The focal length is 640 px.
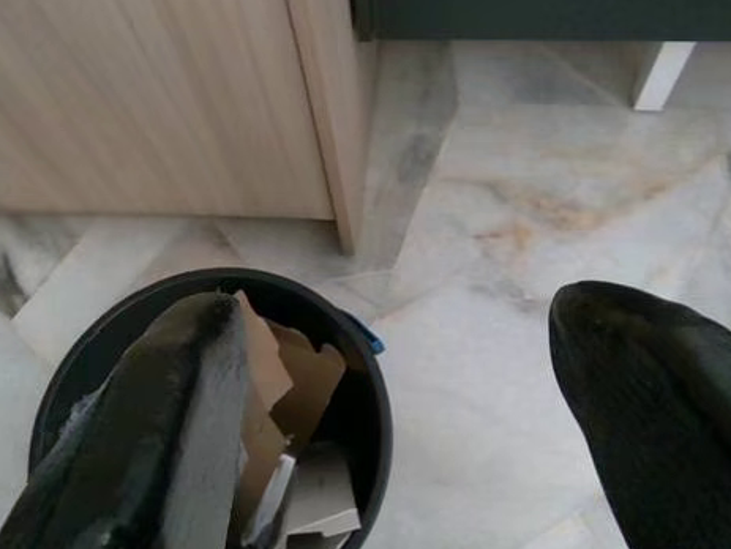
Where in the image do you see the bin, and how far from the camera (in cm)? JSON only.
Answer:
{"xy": [373, 403], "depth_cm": 52.0}

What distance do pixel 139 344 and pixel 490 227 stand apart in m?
0.823

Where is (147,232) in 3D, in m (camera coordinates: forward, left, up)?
(0.904, 0.311, 0.059)

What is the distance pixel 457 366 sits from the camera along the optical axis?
2.600 ft

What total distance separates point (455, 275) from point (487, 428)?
0.202 m

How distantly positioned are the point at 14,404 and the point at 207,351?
878mm

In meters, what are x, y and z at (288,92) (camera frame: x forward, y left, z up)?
(0.572, 0.070, 0.161)

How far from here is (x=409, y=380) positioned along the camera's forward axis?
78.9cm

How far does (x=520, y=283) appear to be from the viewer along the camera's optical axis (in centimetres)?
83.5

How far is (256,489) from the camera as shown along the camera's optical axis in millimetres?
545

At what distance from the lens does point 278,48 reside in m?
0.524

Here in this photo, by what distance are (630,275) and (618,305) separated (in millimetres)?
804

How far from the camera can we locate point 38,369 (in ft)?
2.730

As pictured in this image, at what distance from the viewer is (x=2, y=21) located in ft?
1.694

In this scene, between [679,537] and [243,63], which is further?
[243,63]

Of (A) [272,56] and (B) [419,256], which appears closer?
(A) [272,56]

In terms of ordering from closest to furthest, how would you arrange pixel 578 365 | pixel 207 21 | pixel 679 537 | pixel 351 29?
pixel 679 537, pixel 578 365, pixel 207 21, pixel 351 29

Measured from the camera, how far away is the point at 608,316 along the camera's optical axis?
0.085 metres
